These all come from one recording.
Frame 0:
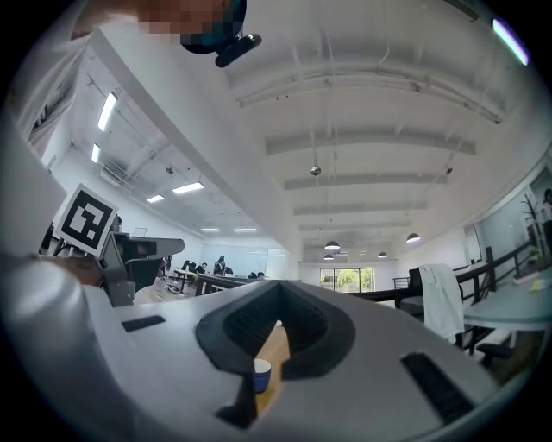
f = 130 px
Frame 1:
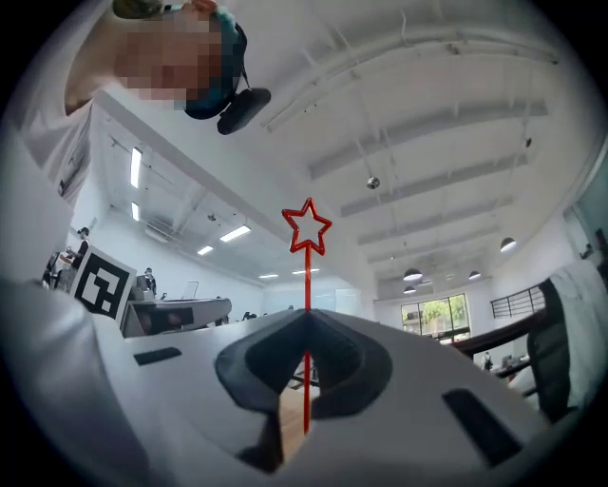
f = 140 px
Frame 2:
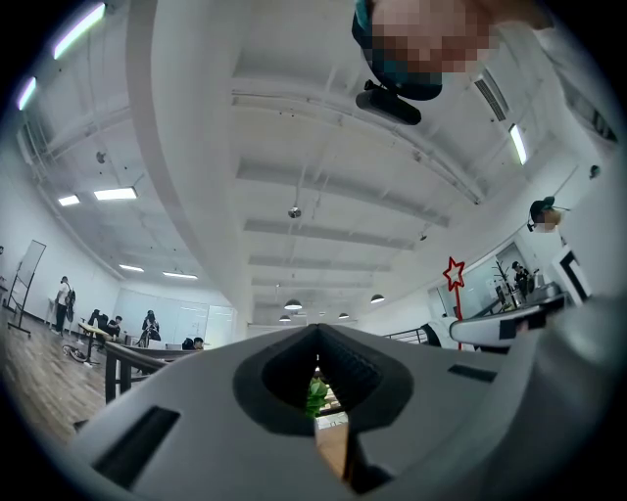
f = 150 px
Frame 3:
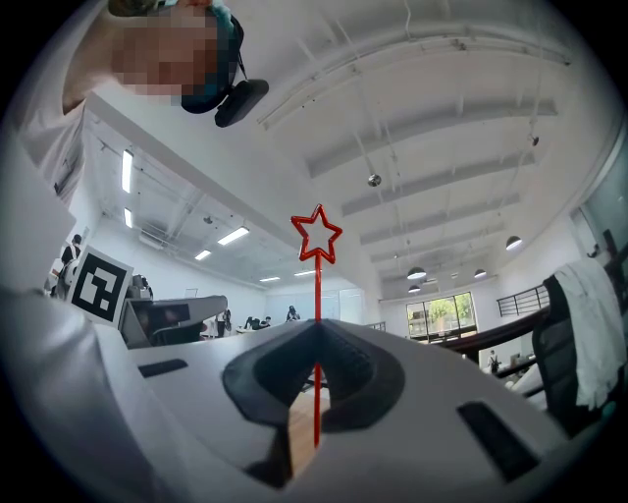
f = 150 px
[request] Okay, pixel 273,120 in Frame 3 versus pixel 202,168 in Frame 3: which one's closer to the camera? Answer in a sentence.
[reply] Between pixel 273,120 in Frame 3 and pixel 202,168 in Frame 3, the one that comes first in depth is pixel 202,168 in Frame 3.
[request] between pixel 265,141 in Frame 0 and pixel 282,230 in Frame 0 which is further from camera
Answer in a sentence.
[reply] Of pixel 265,141 in Frame 0 and pixel 282,230 in Frame 0, the more remote from the camera is pixel 282,230 in Frame 0.
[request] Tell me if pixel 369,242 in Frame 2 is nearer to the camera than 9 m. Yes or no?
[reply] yes
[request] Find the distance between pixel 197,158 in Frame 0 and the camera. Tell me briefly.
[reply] The scene depth at pixel 197,158 in Frame 0 is 1.27 m.
